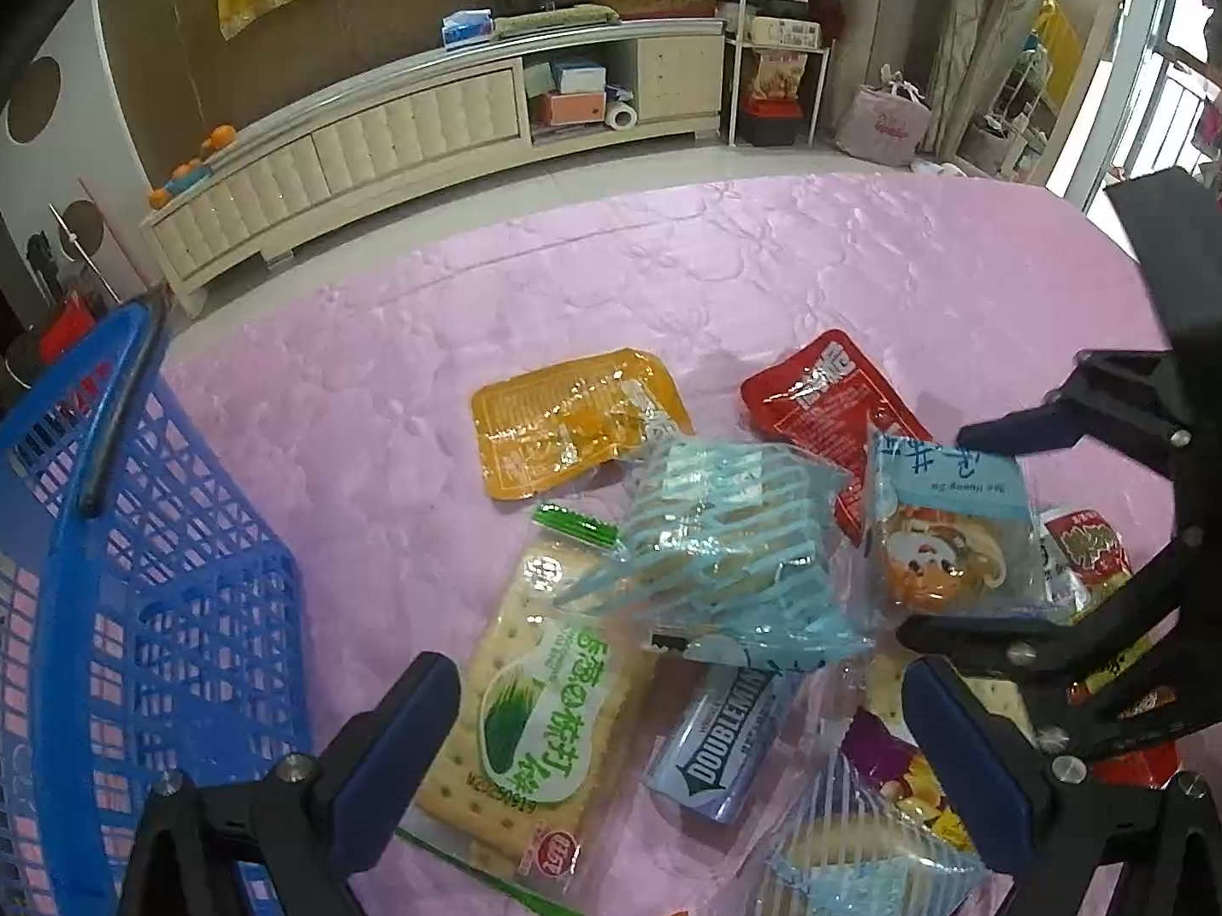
- Which vertical direction in the frame gets the blue-striped wafer pack near 721,562 over to the red packet near 823,408? Answer in JSON.
- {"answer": "up"}
- in the photo, does the cream cabinet near 370,151 have to go down or up to get to the green-label cracker pack near 533,724? Answer in JSON.
- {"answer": "down"}
- Relative to the cream cabinet near 370,151, is the orange packet near 575,421 on the left or the right in the image? Answer in JSON.
- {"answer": "right"}
